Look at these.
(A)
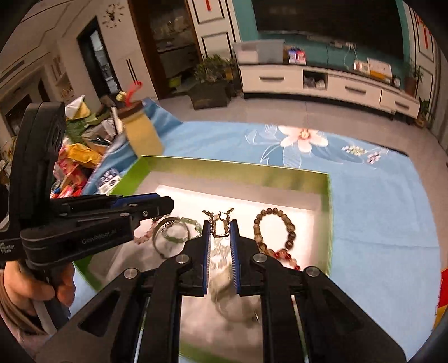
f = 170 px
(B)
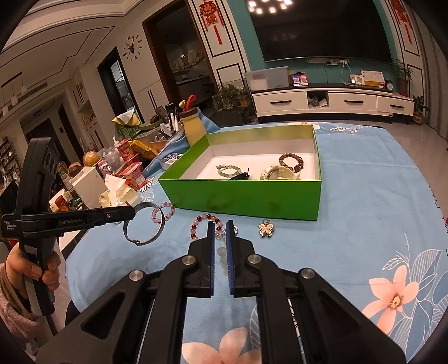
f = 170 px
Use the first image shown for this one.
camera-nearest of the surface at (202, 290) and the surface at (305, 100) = the surface at (202, 290)
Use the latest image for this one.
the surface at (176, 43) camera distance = 3109 mm
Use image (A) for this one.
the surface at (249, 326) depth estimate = 131 mm
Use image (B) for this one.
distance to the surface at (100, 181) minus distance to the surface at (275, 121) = -1383 mm
